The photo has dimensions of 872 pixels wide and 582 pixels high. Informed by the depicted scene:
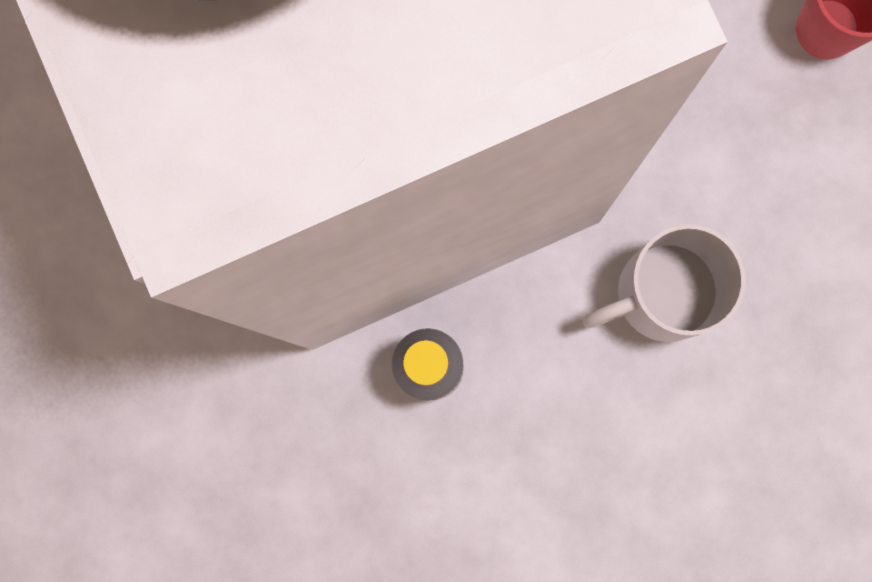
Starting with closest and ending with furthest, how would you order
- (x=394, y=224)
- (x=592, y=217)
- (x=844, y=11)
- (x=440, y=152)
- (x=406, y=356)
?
(x=440, y=152), (x=394, y=224), (x=406, y=356), (x=592, y=217), (x=844, y=11)

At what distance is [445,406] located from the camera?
977 millimetres

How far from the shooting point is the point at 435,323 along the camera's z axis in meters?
0.982

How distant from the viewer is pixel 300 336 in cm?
85.3

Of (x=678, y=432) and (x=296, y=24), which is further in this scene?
(x=678, y=432)

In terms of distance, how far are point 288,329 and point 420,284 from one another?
0.112 m

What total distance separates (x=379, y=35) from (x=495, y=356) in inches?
20.09

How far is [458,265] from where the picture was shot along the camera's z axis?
84.5 centimetres

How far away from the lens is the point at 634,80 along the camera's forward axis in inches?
19.32

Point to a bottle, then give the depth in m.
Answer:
(428, 365), 0.866 m

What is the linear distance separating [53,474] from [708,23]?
678 mm

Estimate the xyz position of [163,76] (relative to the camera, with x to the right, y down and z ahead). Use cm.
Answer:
(-10.7, -8.3, 49.7)

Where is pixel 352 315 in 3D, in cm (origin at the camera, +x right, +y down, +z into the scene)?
(-5.6, 1.6, 86.3)

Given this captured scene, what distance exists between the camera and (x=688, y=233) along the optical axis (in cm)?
90.6

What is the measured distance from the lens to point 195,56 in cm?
49.7

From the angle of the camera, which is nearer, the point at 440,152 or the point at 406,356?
the point at 440,152

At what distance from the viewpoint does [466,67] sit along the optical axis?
0.494m

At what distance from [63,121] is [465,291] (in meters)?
0.345
